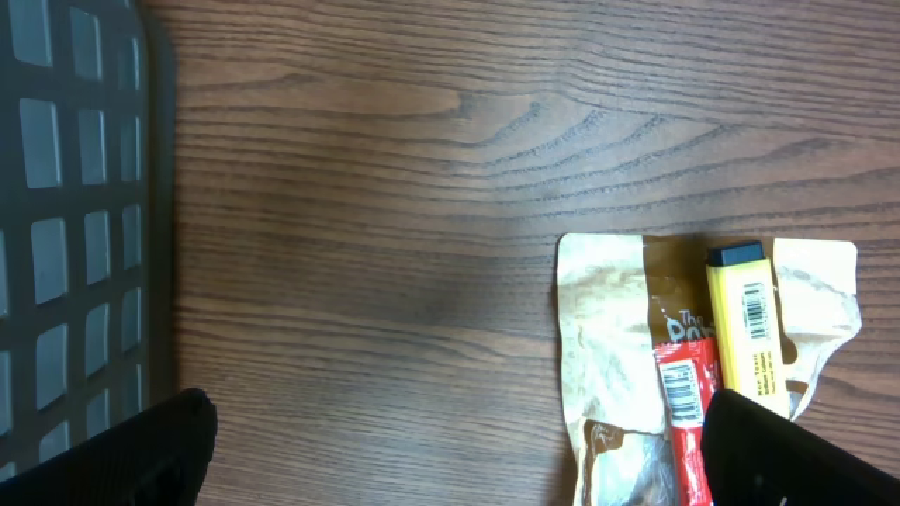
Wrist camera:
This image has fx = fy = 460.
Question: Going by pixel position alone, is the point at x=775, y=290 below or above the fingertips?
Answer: Above

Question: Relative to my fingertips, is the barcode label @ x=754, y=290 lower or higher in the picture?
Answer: Higher

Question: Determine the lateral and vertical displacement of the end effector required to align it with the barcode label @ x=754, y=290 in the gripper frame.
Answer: Right: 13.7 cm, down: 3.2 cm

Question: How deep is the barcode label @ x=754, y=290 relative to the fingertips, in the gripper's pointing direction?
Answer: Roughly 10.4 cm

